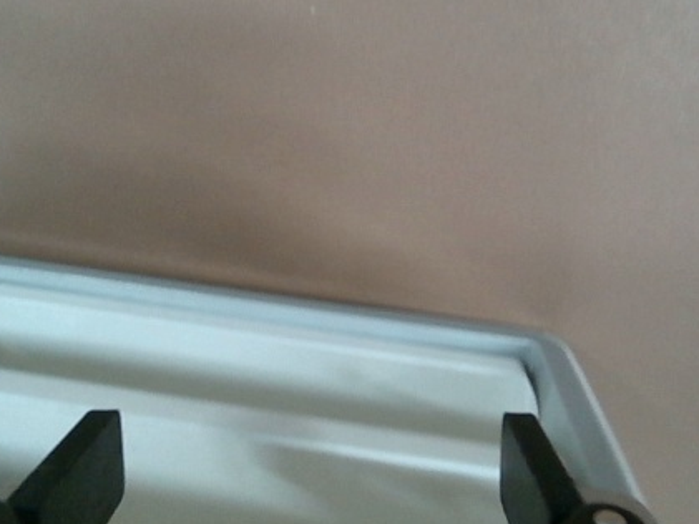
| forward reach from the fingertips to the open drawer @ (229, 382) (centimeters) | 8.8 |
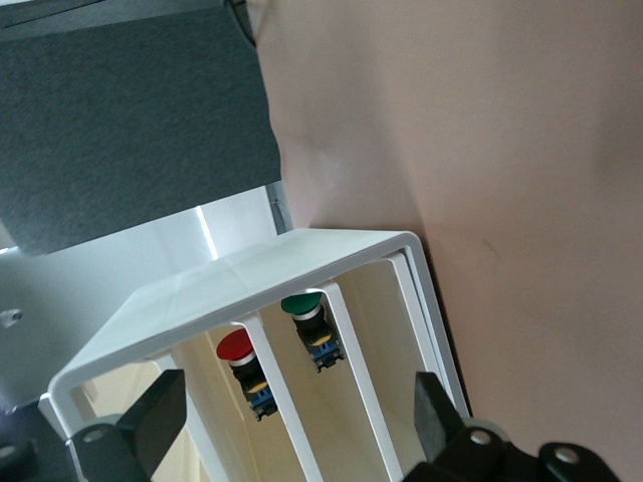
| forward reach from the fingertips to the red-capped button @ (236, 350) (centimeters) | 16.6 |
